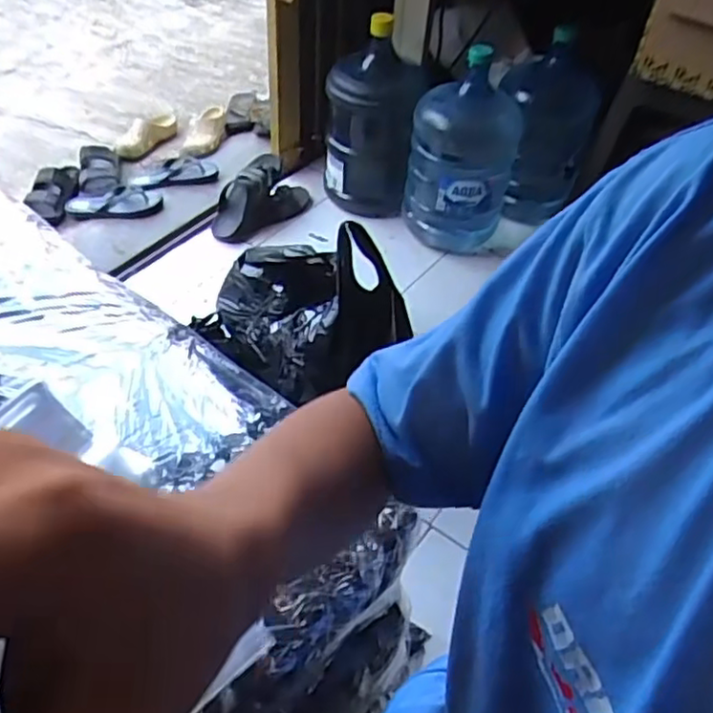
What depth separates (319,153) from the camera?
2026 mm

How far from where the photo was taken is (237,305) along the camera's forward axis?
140.2 cm

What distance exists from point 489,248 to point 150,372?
1.295 metres

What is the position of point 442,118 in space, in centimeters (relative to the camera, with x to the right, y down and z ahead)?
(20.0, -54.9, 155.7)

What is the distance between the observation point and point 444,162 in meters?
1.573

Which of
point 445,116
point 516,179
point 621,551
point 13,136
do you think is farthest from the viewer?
point 13,136

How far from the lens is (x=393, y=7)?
159.1 centimetres

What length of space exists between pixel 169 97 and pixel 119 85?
233mm

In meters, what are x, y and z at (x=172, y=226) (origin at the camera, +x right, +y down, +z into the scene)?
(-0.511, -0.362, 1.870)

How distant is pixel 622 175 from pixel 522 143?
1515 millimetres

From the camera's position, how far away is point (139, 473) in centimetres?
57.0

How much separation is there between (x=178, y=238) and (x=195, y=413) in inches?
50.97

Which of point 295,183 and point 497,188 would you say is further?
point 295,183

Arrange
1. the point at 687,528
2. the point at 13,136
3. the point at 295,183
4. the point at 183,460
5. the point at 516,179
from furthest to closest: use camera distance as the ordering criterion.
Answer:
the point at 13,136, the point at 295,183, the point at 516,179, the point at 183,460, the point at 687,528

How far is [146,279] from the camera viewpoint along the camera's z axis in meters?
1.701

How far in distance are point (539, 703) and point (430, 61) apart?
6.000 ft

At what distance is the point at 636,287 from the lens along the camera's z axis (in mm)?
231

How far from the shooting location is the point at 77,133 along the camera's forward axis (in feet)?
7.587

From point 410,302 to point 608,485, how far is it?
59.16 inches

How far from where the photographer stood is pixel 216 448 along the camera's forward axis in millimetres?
609

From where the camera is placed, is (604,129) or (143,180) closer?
(604,129)

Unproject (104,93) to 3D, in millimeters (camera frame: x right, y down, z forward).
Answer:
(-950, -993, 2540)
